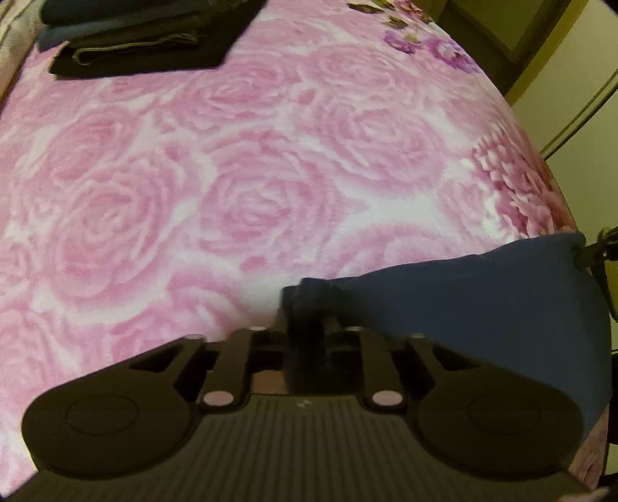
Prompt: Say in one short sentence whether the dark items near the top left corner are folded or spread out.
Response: The dark items near the top left corner are folded.

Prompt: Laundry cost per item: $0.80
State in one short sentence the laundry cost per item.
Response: The laundry cost per item is $0.80.

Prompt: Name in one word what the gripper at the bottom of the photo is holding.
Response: Fabric

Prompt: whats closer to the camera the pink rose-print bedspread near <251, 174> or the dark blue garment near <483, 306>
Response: The dark blue garment.

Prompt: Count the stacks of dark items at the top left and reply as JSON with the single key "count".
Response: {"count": 1}

